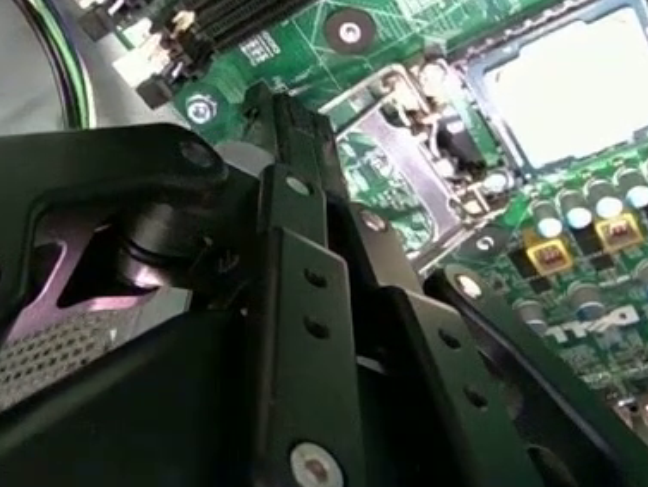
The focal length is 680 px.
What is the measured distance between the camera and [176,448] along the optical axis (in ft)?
0.226

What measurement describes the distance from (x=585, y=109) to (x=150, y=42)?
0.101 meters

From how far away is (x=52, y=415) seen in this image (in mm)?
65

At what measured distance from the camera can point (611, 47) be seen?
15.3 cm

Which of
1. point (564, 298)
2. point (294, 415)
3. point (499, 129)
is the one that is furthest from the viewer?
point (564, 298)

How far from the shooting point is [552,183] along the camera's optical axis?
185 millimetres

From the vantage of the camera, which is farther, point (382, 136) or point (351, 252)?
point (382, 136)

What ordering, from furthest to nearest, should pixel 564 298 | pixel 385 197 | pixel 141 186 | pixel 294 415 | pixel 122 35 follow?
pixel 564 298 → pixel 385 197 → pixel 122 35 → pixel 141 186 → pixel 294 415

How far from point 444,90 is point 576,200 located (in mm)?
48

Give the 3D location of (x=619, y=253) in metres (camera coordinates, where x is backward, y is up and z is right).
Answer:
(-0.202, -0.002, 0.082)

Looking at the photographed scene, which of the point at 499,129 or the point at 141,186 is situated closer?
the point at 141,186

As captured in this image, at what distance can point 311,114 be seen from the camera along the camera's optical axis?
0.516 feet

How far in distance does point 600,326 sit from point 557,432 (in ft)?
0.419

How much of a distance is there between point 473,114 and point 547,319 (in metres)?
0.082

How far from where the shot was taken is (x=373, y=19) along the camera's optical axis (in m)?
0.157

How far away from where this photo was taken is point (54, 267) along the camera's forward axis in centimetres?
9.4

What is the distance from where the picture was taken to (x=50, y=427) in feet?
0.207

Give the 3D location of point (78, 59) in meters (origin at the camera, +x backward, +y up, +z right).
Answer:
(-0.165, 0.047, -0.063)

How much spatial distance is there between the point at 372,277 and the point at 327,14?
0.075m

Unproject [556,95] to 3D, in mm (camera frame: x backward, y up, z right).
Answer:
(-161, 34, 53)

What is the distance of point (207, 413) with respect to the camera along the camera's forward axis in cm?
7.4

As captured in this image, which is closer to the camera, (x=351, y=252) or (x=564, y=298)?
(x=351, y=252)
